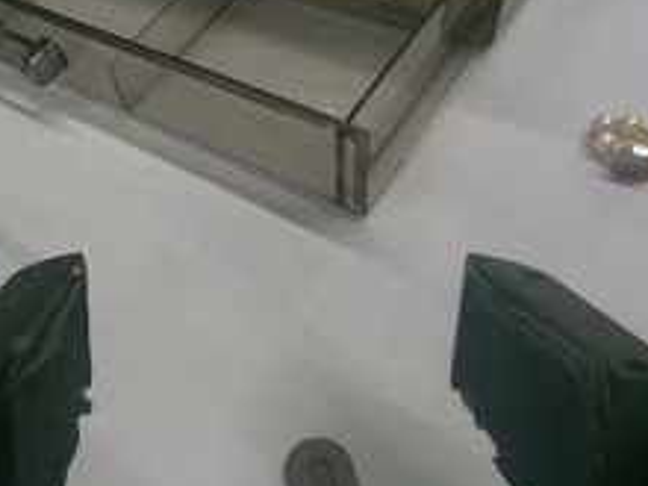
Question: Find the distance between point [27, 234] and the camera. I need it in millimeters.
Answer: about 162 mm

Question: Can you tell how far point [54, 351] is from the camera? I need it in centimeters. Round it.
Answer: about 7 cm

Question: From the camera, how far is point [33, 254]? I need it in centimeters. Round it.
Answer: about 16 cm

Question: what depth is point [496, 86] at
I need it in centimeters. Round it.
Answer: about 19 cm

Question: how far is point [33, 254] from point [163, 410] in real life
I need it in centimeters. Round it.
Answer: about 6 cm

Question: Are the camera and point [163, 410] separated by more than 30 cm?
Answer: nope

